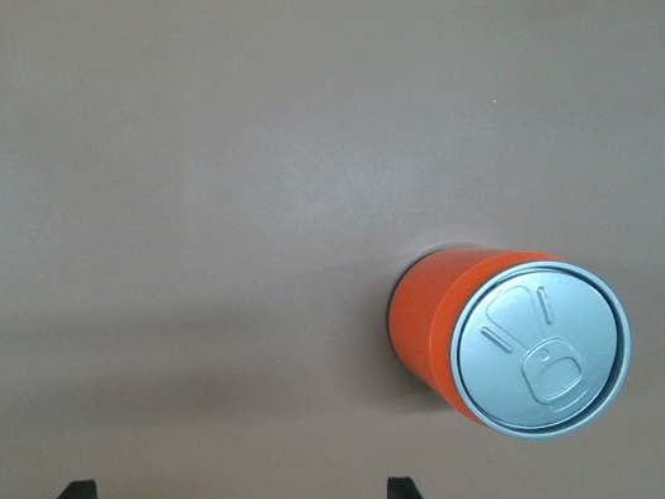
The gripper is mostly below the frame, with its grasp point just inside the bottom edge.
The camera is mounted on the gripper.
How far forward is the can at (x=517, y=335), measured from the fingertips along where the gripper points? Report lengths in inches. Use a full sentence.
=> Depth-wise, along the approach, the can at (x=517, y=335) lies in front of the fingers by 10.9 inches.
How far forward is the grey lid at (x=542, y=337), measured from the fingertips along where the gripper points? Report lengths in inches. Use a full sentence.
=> Depth-wise, along the approach, the grey lid at (x=542, y=337) lies in front of the fingers by 10.9 inches.
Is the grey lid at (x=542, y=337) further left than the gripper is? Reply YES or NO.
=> NO
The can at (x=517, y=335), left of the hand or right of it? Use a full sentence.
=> To grasp the can at (x=517, y=335), the jaws have to slide right.
